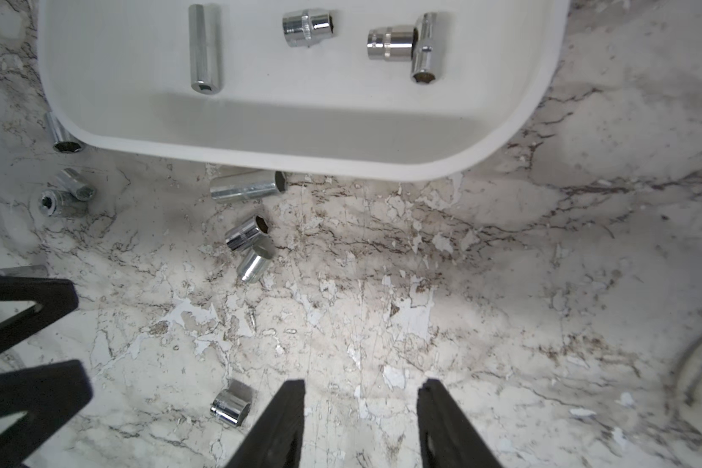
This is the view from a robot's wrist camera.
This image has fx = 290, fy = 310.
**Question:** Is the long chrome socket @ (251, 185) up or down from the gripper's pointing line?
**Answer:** up

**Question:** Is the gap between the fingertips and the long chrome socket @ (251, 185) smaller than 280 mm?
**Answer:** yes

